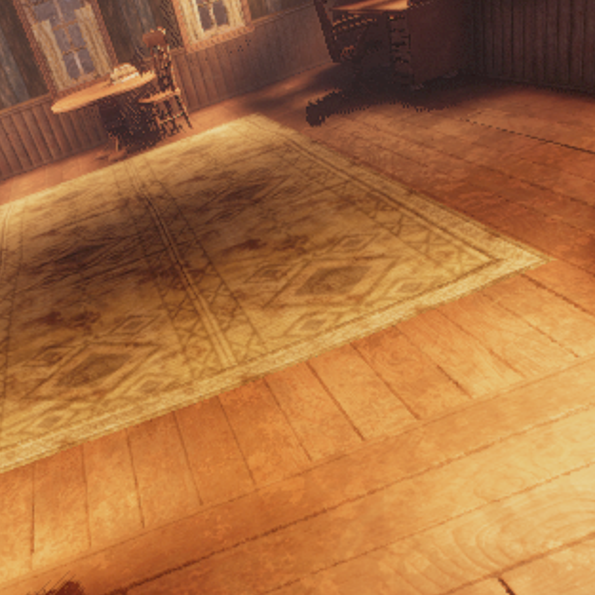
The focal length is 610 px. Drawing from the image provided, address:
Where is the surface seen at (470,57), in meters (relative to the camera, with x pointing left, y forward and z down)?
(-1.74, 7.05, -2.44)

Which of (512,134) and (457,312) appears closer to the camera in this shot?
(457,312)

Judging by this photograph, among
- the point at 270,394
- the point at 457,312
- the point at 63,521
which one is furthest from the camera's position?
the point at 457,312

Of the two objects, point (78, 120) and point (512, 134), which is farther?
point (78, 120)

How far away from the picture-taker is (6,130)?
8610 mm

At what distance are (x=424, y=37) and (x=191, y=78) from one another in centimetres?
383

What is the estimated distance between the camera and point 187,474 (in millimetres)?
2579

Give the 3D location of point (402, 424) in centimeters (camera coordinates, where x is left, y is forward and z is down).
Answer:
(-43, 261, 55)

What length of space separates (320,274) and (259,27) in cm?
668

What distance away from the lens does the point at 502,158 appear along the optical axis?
194 inches

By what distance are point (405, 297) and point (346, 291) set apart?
14.0 inches

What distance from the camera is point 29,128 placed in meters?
8.71

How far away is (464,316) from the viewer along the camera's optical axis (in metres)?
3.22

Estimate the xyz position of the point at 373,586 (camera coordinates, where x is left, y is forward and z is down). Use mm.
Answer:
(-246, 1948, 956)

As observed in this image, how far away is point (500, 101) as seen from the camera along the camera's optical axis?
242 inches

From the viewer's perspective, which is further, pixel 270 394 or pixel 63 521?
pixel 270 394

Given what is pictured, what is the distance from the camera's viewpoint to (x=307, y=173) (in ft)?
18.1

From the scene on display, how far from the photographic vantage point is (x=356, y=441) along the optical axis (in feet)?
8.41

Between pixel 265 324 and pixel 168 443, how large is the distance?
0.98 metres

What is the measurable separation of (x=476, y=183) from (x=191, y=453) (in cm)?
299

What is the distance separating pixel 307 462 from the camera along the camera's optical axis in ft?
8.22

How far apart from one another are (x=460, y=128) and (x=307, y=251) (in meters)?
2.34

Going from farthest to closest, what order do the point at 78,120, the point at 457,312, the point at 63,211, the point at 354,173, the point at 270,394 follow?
the point at 78,120 > the point at 63,211 > the point at 354,173 > the point at 457,312 > the point at 270,394
